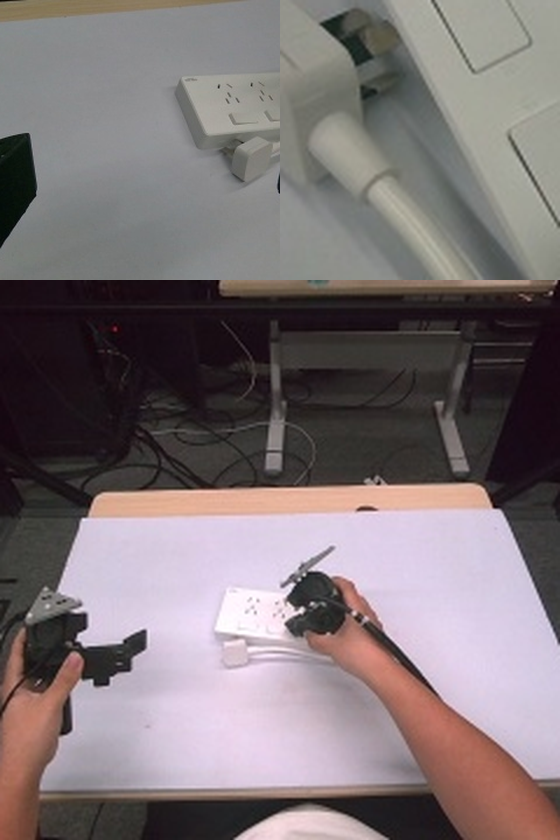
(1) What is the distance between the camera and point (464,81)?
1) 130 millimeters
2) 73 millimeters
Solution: 1)
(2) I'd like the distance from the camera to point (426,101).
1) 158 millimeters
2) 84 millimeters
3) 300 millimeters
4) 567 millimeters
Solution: 1)
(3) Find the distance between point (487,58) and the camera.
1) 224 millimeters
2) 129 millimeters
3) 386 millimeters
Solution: 2)
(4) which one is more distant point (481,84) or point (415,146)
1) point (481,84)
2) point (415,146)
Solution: 2)
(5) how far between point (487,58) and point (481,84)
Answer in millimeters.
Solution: 6 millimeters
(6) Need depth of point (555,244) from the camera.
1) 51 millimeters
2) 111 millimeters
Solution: 2)
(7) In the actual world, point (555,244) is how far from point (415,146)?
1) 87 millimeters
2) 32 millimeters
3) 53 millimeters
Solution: 3)
